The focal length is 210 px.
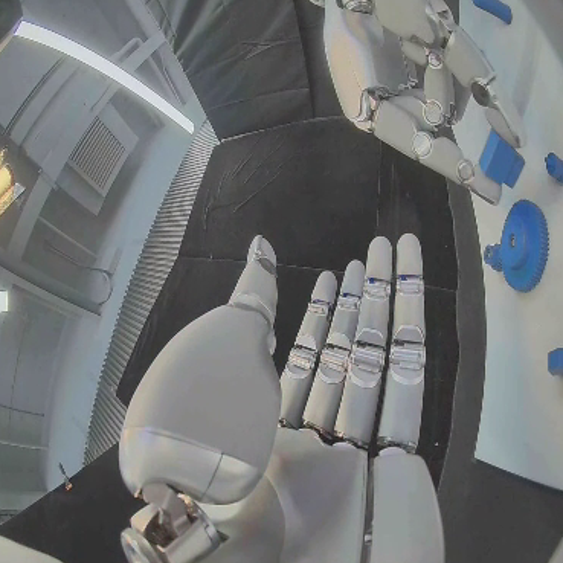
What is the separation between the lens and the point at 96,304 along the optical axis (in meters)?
1.282

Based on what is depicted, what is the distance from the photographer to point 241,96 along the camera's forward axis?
3.503ft

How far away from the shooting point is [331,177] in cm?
87.6

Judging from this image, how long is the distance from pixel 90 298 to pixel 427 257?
2277 millimetres

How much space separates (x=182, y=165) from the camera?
1.516 metres

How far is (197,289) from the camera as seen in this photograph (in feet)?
3.047

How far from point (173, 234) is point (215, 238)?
43.2 centimetres

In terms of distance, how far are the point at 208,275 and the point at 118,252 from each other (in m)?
1.147

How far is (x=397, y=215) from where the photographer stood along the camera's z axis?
2.321 ft

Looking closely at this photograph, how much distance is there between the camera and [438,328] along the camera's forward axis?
55.3 cm

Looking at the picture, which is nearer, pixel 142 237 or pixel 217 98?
pixel 217 98

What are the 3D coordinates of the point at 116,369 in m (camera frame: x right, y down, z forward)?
(-1.066, 0.443, 1.008)

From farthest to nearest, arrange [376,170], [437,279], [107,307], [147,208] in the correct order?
[147,208]
[107,307]
[376,170]
[437,279]

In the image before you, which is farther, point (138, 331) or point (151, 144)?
point (151, 144)

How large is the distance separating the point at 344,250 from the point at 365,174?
0.321 meters

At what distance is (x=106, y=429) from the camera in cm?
86.6

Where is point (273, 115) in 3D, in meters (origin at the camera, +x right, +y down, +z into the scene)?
(-0.029, -0.819, 1.129)
